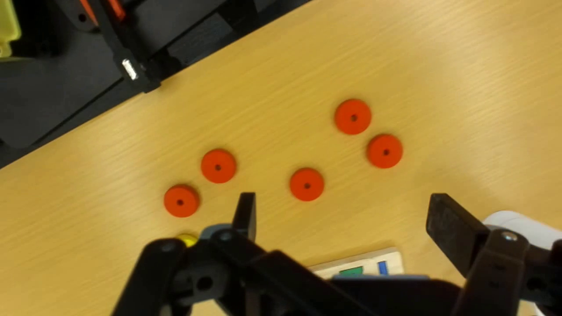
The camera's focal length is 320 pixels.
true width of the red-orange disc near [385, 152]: 37 millimeters
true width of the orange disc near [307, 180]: 37 millimeters
